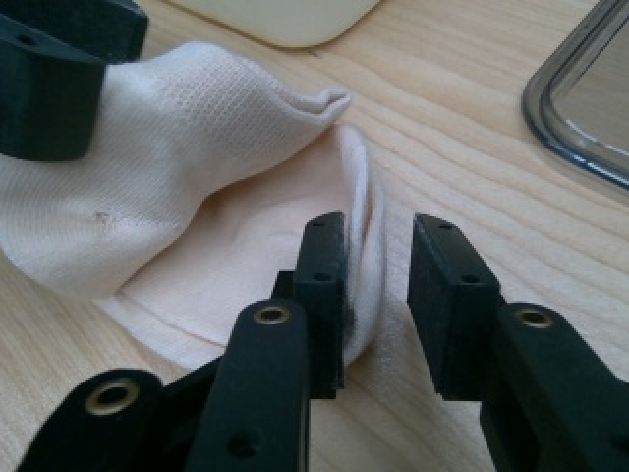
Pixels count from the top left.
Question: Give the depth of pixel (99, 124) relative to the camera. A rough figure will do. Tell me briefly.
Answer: Approximately 9 centimetres.

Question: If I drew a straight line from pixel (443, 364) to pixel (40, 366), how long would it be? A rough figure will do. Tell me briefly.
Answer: approx 11 centimetres

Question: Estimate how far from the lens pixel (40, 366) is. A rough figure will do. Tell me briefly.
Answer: 12 centimetres.

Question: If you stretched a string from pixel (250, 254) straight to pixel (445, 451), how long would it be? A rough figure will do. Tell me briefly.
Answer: About 7 centimetres.

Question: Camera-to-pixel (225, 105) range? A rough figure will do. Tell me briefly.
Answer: Somewhere near 10 centimetres.

